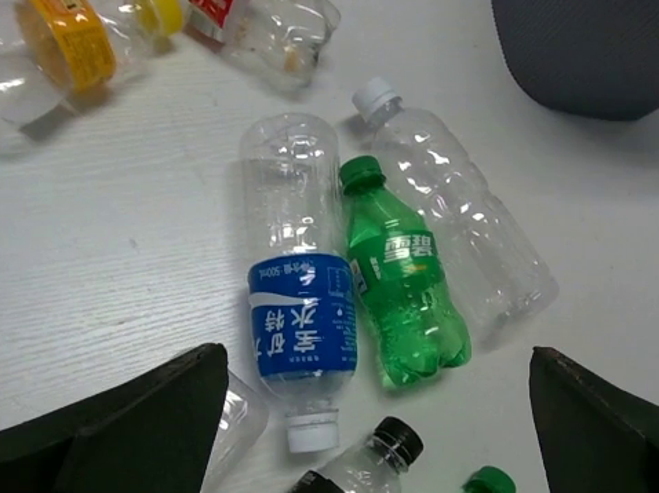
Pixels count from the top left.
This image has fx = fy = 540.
If someone viewed this photo upside down, would the yellow screw cap near (161,17) look higher than the green bottle near (422,332) to them?
1: no 2: yes
-> 1
Which direction should a lid resting on the green bottle near (422,332) be shifted in the image to cover the yellow screw cap near (161,17) instead, right or left?
1: left 2: right
-> 1
After rotating the image a quarter turn to the left, would the yellow screw cap near (161,17) sit above or below the blue-labelled bottle near (299,278)?
1: below 2: above
-> 1
Is it wrong to say the blue-labelled bottle near (299,278) isn't to the right of the green bottle near (422,332)?
1: no 2: yes
-> 1
